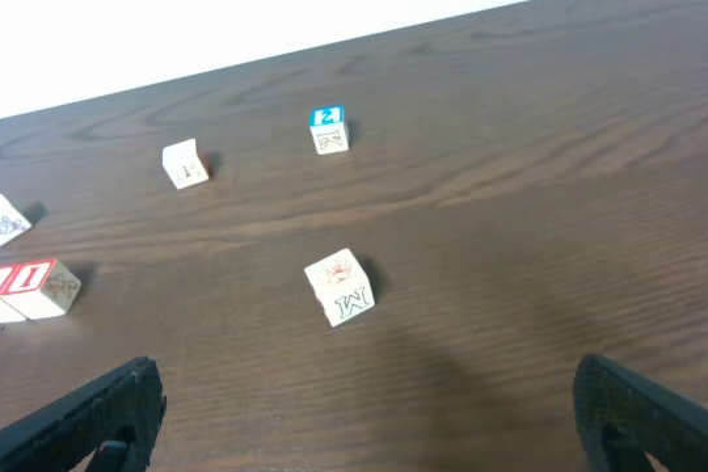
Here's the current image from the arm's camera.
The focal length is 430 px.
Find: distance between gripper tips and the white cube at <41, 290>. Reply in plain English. Roughly 29.5 cm.
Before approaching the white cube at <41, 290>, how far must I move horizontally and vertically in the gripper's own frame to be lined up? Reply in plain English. To center the white cube at <41, 290> on the tool axis, the gripper moves 22.2 cm to the left and 8.5 cm down.
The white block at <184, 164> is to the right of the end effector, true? no
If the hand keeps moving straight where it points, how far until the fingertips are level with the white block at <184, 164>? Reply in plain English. Approx. 29.5 cm.
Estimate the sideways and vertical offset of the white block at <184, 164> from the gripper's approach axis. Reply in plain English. Shift 16.0 cm to the left and 2.9 cm down.
